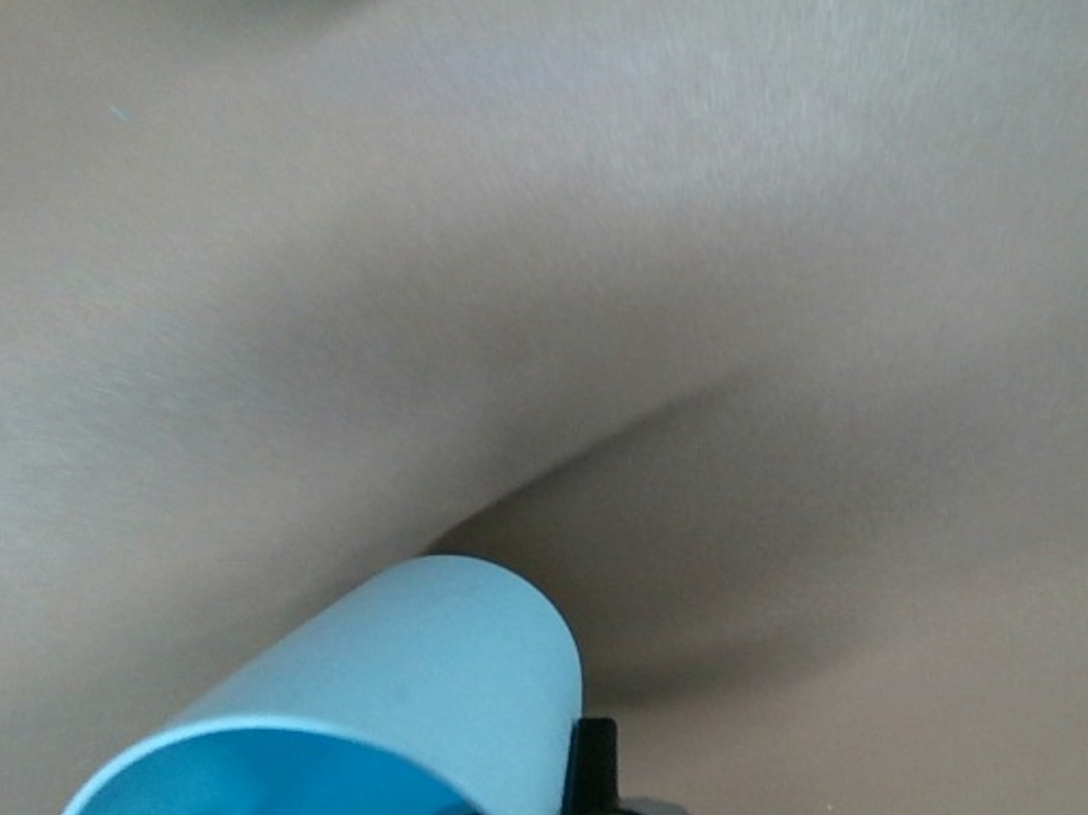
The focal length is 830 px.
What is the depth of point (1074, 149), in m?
0.169
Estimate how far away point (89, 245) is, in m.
0.176
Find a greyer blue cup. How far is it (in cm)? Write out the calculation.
Location: (423, 700)
Edges: (111, 762), (568, 758)
Apparent size = sqrt((568 - 111)**2 + (762 - 758)**2) = 457 px
Actual size ~ 6.8 cm
Depth = focal length * actual size / apparent size = 830 * 6.8 / 457 = 12.4 cm
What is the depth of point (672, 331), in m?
0.180
